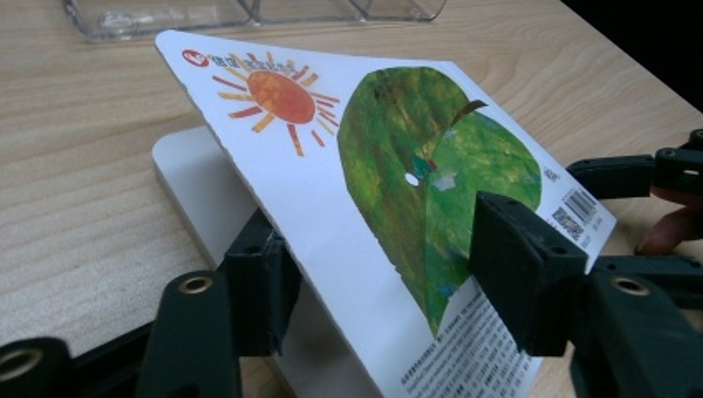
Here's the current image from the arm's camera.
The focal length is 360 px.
3D distance between pixel column 52, row 62 and pixel column 635, row 239: 0.305 m
camera-nearest of pixel column 635, row 239 and pixel column 287, row 156: Pixel column 287, row 156
camera-to-pixel column 556, row 382 distance: 0.137 m
nearer the camera, pixel column 426, row 166 or pixel column 508, row 75: Pixel column 426, row 166
